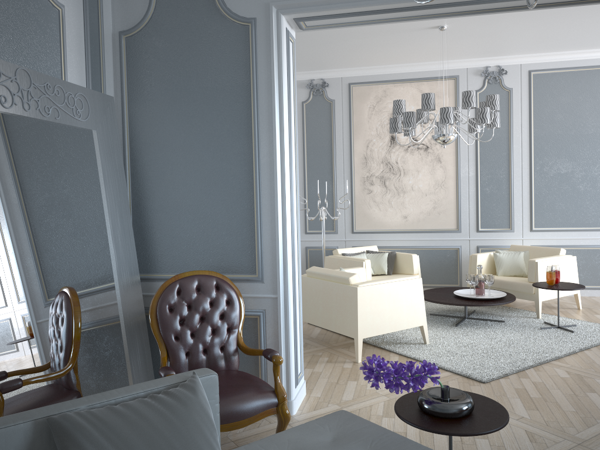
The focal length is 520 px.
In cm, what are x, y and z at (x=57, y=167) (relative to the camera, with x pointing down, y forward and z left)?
(-22, 238, 111)

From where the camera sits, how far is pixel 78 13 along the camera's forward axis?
2690 millimetres

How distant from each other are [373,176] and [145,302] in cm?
389

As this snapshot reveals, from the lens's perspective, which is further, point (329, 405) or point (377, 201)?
point (377, 201)

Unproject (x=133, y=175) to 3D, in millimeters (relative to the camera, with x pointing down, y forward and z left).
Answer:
(-234, 3008, 965)

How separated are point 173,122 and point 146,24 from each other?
0.58 metres

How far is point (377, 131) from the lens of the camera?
630 centimetres

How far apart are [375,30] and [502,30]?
1.23 m

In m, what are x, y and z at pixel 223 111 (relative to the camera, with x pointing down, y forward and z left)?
(-0.58, 2.88, 0.42)

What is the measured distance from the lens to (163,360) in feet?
8.29

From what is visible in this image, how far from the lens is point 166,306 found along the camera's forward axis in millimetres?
2601

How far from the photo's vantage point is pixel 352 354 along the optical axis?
12.9 ft

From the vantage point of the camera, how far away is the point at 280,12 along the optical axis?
9.19ft

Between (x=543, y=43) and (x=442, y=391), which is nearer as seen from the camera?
(x=442, y=391)

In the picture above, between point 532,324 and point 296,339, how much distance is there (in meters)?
2.73

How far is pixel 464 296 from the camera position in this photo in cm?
484

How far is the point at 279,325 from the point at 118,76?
1.70m

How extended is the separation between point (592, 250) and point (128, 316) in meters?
5.22

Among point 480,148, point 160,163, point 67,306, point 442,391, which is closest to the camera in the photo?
point 442,391

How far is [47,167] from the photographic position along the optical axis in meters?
2.32

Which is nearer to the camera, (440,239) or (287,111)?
(287,111)

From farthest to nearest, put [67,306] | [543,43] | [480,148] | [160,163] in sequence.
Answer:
[480,148]
[543,43]
[160,163]
[67,306]

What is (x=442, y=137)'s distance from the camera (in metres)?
4.73
